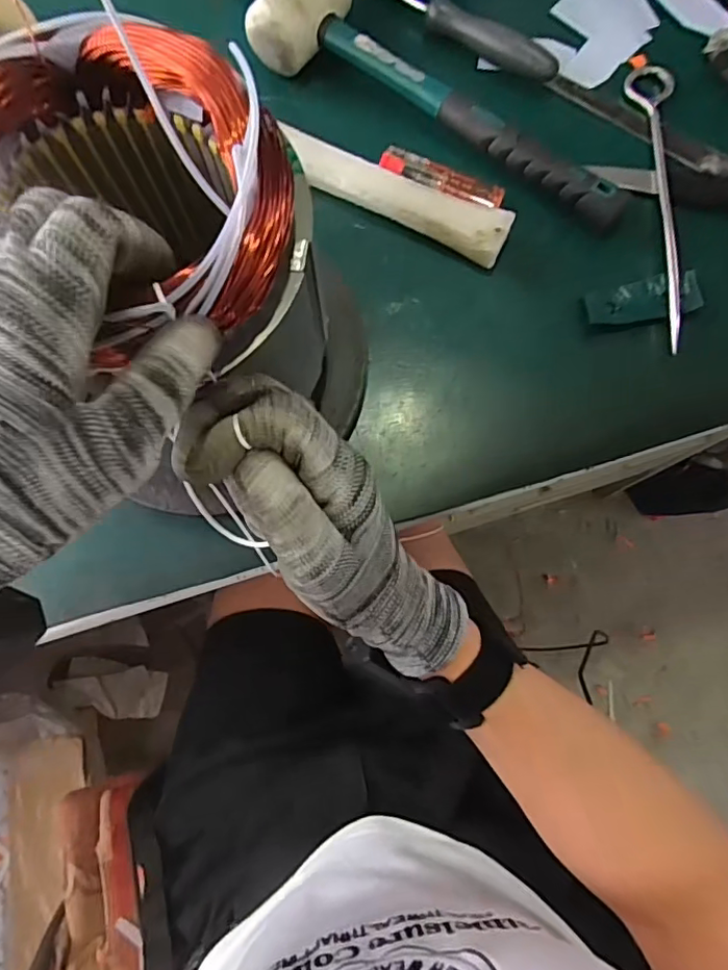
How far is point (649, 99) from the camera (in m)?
0.379
